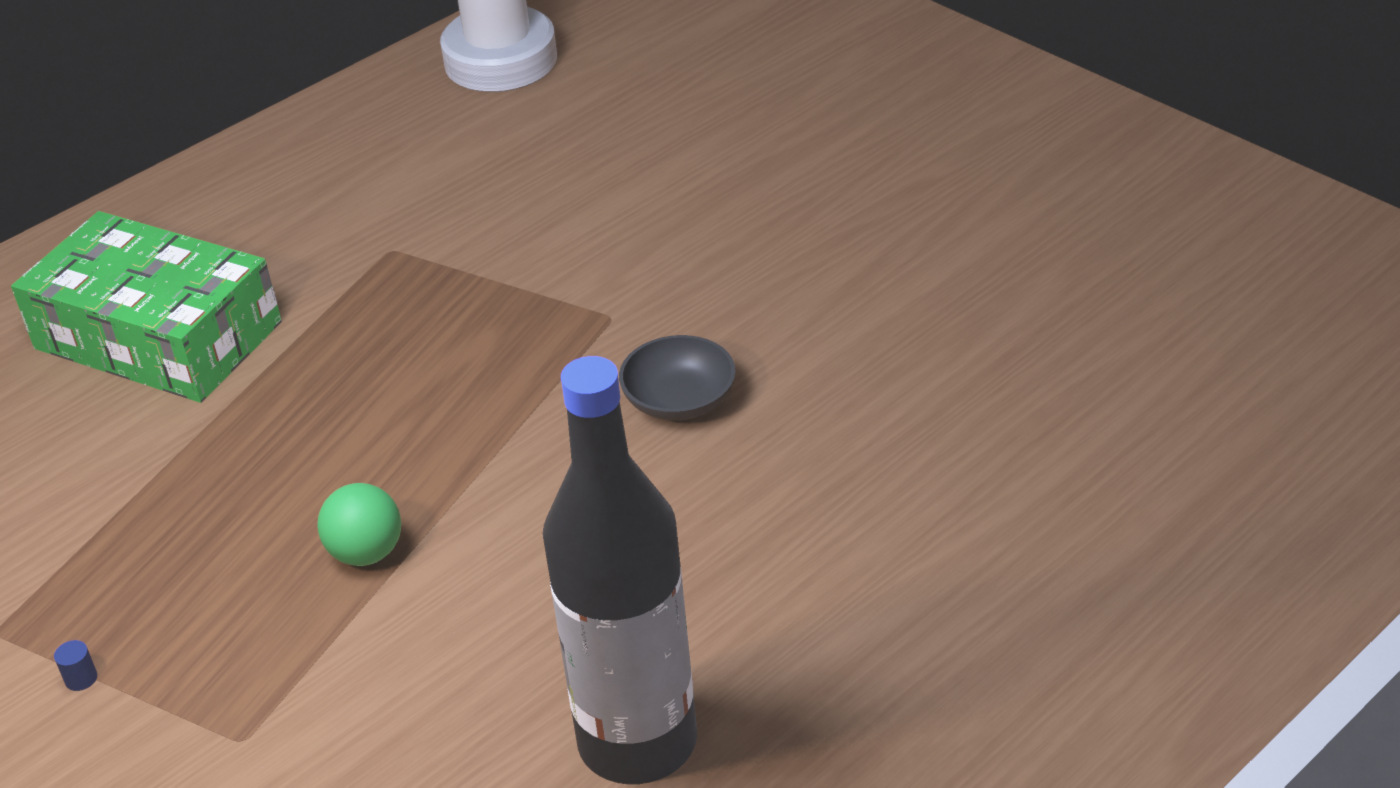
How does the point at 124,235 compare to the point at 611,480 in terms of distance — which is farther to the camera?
the point at 124,235

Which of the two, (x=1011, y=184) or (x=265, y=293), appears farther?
(x=1011, y=184)

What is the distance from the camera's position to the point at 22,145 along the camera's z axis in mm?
3141

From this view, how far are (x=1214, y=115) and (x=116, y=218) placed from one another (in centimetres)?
190.0

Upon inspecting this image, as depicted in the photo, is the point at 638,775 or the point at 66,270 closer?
the point at 638,775

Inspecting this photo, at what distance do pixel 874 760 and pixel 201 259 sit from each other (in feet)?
2.216

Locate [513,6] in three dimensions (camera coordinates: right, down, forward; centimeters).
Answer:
(-16.8, -34.9, 178.7)

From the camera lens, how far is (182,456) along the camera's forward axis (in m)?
1.469

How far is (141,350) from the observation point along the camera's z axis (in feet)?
4.936

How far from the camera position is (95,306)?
1505mm

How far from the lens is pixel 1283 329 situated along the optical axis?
4.919 feet

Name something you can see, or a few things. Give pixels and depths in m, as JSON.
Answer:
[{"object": "ball", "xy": [359, 524], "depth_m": 1.335}, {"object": "cylinder", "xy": [75, 665], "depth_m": 1.288}]

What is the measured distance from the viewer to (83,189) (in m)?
3.038

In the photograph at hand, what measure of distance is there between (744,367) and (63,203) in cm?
183.0

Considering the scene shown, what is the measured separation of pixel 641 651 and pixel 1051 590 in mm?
320

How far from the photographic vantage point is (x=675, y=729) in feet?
3.943

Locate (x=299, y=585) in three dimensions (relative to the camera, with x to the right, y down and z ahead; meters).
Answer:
(-0.275, 0.132, 1.363)

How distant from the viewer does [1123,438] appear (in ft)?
4.663
